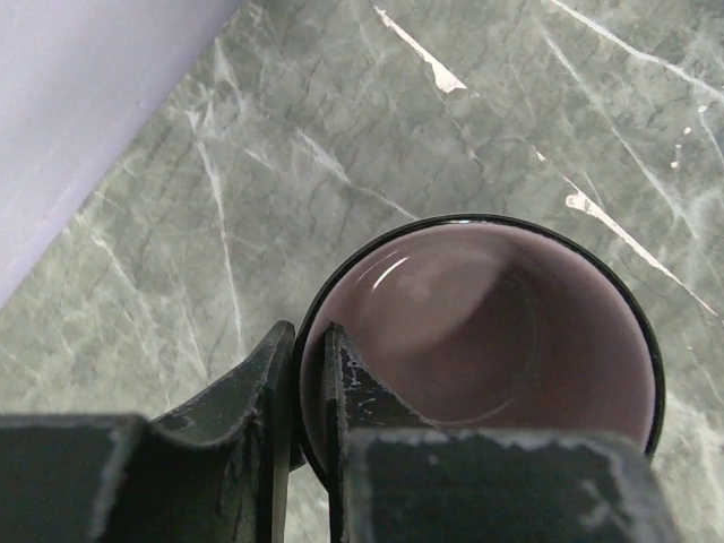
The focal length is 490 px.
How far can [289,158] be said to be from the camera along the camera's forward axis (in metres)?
0.213

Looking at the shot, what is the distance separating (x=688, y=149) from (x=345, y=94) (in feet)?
0.442

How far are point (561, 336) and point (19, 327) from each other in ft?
0.827

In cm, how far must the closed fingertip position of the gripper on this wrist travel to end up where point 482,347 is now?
5.4

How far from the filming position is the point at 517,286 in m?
0.151

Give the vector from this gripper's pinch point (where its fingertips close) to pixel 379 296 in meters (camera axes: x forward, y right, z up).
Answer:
(0.004, 0.021, 0.010)

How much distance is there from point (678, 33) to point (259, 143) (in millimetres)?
169

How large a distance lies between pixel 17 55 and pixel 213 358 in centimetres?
14.0

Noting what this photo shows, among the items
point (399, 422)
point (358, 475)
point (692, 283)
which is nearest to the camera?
point (358, 475)

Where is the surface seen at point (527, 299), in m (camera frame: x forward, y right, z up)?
(0.152, 0.050, -0.008)

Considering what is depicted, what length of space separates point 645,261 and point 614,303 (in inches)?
3.53

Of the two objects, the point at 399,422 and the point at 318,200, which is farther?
the point at 318,200

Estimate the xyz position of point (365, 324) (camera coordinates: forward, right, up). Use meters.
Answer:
(0.154, 0.001, -0.017)

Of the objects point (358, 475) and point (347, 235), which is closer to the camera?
point (358, 475)

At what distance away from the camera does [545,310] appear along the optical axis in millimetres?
148

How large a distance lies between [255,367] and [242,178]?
13.3 cm

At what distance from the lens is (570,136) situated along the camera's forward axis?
0.197m

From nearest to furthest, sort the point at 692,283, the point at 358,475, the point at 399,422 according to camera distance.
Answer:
the point at 358,475 → the point at 399,422 → the point at 692,283

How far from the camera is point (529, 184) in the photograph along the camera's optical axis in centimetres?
20.0

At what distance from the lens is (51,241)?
233 mm

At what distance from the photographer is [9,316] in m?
0.240

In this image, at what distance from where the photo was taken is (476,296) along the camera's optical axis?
15.2 centimetres

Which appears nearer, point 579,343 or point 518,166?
point 579,343

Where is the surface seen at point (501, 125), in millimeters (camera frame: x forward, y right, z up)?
(200, 56, 59)

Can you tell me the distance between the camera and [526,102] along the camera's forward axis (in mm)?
198

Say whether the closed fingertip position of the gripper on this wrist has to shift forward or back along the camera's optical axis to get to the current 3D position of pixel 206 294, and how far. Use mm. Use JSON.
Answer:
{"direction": "forward", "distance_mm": 74}

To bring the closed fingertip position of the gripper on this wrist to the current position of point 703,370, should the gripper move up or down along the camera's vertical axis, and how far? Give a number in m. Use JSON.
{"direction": "down", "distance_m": 0.020}
